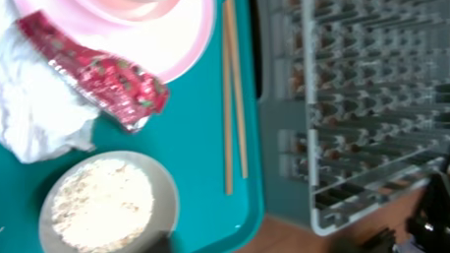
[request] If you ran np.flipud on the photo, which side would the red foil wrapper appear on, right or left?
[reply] left
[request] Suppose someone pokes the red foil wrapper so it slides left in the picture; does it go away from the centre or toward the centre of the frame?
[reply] away from the centre
